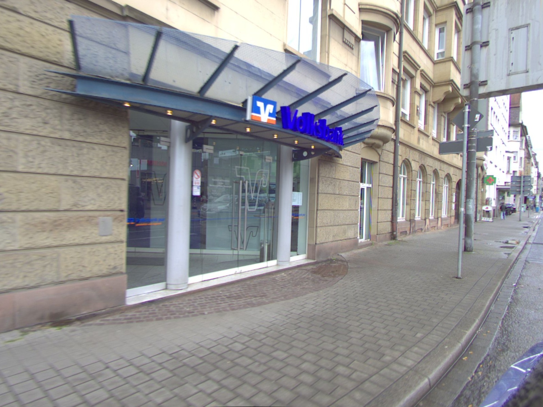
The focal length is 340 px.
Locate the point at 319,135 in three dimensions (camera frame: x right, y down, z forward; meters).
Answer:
(0.77, -1.06, 5.51)

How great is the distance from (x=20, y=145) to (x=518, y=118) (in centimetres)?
6770

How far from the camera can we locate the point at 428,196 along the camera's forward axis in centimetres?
1560

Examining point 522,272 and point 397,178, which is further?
point 397,178

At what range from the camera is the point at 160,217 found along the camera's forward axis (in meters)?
4.84

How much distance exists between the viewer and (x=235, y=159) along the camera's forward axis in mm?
8430

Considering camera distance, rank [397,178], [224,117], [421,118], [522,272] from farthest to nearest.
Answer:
[421,118] > [397,178] > [522,272] > [224,117]

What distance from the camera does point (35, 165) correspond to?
338 cm

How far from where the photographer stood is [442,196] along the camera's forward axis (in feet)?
57.5

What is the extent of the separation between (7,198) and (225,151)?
551 cm

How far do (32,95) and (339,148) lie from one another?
6084 mm

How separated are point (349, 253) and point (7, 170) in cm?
743

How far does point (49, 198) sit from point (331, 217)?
6.31 meters

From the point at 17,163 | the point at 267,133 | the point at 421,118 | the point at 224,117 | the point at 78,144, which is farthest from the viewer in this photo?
the point at 421,118

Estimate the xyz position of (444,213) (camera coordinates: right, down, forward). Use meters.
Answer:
(9.33, 0.52, 18.85)

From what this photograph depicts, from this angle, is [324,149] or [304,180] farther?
[304,180]

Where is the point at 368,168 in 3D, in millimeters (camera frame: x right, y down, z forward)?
(3084, -1093, 10984)

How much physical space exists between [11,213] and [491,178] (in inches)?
1265

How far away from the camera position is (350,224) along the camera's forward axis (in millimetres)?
9355

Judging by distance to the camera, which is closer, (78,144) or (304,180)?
(78,144)

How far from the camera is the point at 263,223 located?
851cm

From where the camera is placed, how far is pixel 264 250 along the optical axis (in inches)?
291

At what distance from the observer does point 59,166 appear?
3.59m
